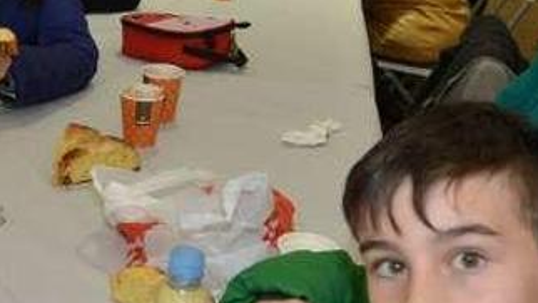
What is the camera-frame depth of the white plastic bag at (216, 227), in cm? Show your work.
Opposite edges: (101, 212), (296, 222)
Physical span across the view ≈ 37.1 cm
Span in pixels = √((296 - 101)² + (222 - 212)²) = 195 px
Focal length ≈ 870 px
Distance = focal length × physical span / span in pixels = 870 × 37.1 / 195 = 165.5 cm
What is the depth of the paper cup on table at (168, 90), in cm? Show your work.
Opposite edges: (163, 63), (163, 126)
Physical span across the view ≈ 16.1 cm
Span in pixels = 126 - 63 = 63 px
Distance = focal length × physical span / span in pixels = 870 × 16.1 / 63 = 222.3 cm
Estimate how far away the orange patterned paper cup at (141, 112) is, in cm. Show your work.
Opposite edges: (141, 83), (141, 149)
Physical span across the view ≈ 15.9 cm
Span in pixels = 149 - 83 = 66 px
Distance = focal length × physical span / span in pixels = 870 × 15.9 / 66 = 209.6 cm
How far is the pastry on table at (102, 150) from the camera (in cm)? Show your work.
Opposite edges: (53, 157), (141, 157)
Physical span across the view ≈ 19.4 cm
Span in pixels = 141 - 53 = 88 px
Distance = focal length × physical span / span in pixels = 870 × 19.4 / 88 = 191.8 cm
